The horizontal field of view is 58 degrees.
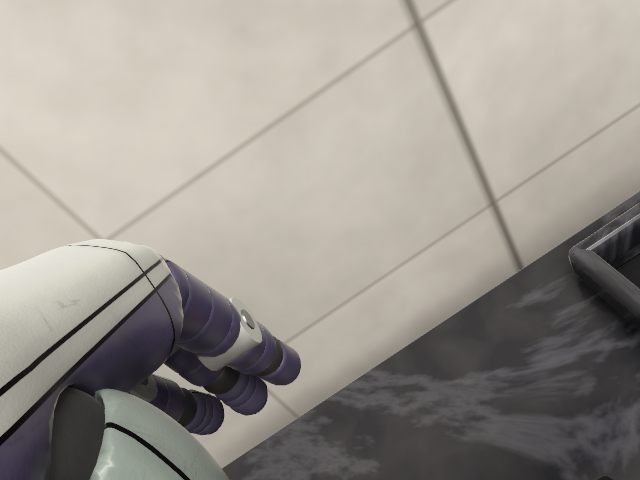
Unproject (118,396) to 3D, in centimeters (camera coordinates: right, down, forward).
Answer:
(-2.9, 2.2, 8.3)

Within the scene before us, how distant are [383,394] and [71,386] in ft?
1.567

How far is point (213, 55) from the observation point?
1.436 feet

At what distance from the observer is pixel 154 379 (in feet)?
0.592

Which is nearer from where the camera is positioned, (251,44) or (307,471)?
(251,44)

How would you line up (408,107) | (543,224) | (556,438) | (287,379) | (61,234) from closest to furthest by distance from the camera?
(287,379)
(556,438)
(61,234)
(408,107)
(543,224)

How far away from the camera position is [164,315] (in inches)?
4.40

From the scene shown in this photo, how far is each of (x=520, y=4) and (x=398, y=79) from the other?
0.122 meters

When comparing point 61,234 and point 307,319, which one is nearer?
point 61,234

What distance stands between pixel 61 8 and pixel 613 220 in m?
0.461

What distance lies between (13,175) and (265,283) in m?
0.241

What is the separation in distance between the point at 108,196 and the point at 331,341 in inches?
11.63

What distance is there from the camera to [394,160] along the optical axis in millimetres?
543

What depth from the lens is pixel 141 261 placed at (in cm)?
11.7

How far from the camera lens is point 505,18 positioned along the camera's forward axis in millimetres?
499

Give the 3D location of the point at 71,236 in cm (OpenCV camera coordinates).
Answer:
(-20.6, -0.3, 48.0)

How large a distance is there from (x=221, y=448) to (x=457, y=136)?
0.445 meters

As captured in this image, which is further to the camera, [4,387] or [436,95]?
[436,95]

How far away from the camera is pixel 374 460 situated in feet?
1.638

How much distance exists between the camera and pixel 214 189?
49.9 cm

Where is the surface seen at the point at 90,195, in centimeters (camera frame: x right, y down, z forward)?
(-18.4, -3.6, 46.6)

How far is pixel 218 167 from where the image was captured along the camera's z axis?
489 mm

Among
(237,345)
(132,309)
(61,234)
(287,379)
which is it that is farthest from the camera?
(61,234)
